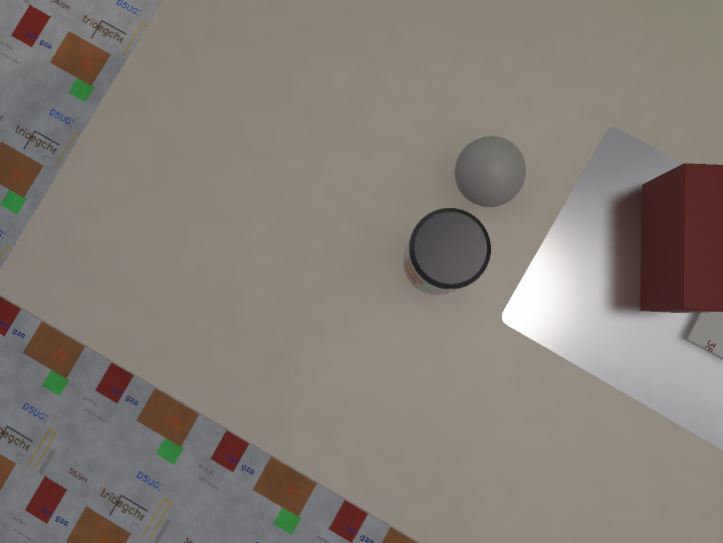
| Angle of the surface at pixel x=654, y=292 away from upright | 0° |
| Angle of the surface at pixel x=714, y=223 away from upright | 90° |
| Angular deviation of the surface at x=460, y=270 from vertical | 90° |
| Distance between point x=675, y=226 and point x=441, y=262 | 21.8 cm |
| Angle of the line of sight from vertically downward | 5° |
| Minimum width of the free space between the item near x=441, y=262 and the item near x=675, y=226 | 16.7 cm |
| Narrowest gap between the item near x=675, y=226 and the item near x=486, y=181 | 12.3 cm |
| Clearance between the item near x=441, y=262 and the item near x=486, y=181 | 2.9 cm |
